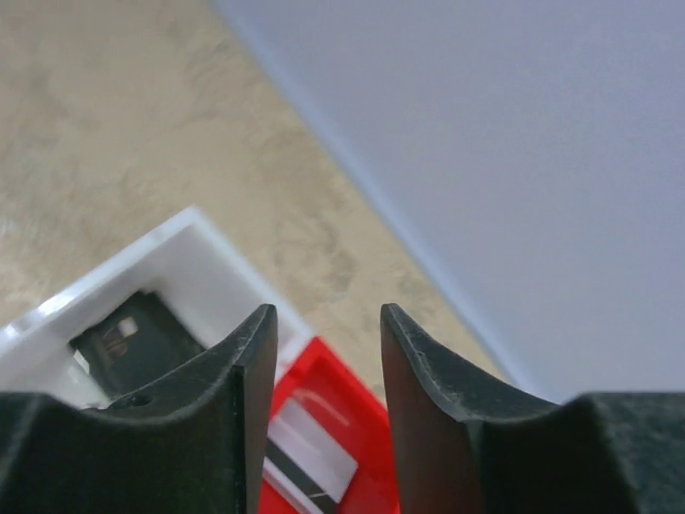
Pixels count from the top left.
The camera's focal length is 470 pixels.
Relative to the point at (512, 392), how far back does the white bin @ (170, 252) sit? Answer in centimetres. Format: JSON

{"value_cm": 22.9}

Estimate depth: the point at (324, 392). Answer in centimetres. Format: JSON

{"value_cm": 33.2}

i need the depth for the red bin @ (347, 391)
Answer in centimetres. Format: JSON

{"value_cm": 32.1}

I'd like the distance from the camera to the black credit card @ (133, 344). Answer in centimetres. Format: JSON

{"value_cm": 31.1}

What's the depth to the point at (378, 290)? Answer in centimetres. Format: JSON

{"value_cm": 49.0}

State how much farther from the camera the point at (485, 222) is than the point at (554, 155). Answer in centimetres. Format: JSON

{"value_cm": 7.0}

From this vantage point, how far off is the point at (575, 257)? Answer in centimetres. Format: JSON

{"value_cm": 48.2}

Looking at this photo, what's the depth of the point at (429, 157)? Answer in centimetres. Format: JSON

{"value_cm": 52.2}

